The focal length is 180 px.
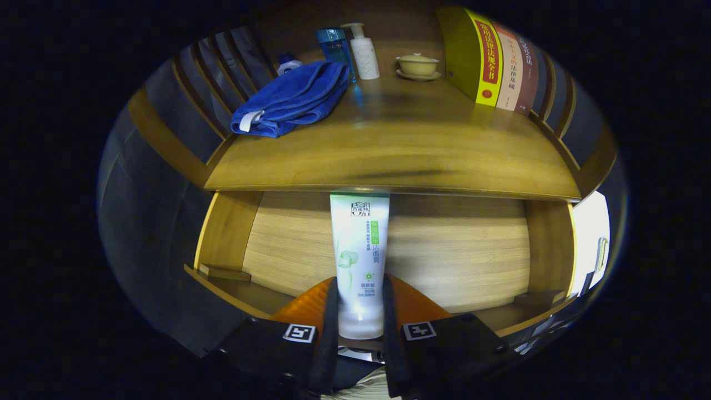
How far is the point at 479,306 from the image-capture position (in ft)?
0.674

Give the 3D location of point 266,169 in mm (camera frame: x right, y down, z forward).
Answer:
(-111, -51, 192)

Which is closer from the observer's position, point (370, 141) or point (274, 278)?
point (370, 141)

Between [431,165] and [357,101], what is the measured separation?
0.588 feet

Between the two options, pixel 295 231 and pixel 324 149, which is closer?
pixel 324 149

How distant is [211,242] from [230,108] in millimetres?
267

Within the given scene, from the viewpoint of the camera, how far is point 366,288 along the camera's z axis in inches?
4.60

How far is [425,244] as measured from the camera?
26.3 centimetres

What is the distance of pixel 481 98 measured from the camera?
0.608 feet

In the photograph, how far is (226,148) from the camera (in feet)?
0.793

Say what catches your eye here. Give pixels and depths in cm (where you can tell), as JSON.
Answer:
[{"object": "saucer", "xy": [417, 78], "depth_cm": 25.1}, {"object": "blue bottle", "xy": [333, 45]}, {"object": "white pump bottle", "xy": [364, 53]}]

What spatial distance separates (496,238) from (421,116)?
25.3 centimetres

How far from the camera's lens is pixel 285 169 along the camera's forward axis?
185mm

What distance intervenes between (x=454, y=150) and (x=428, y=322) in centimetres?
16.7

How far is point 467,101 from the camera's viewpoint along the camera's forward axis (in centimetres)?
20.3

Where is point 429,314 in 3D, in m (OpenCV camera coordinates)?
(0.036, 0.064, 0.074)

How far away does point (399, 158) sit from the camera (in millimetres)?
161

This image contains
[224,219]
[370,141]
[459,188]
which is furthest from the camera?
[224,219]
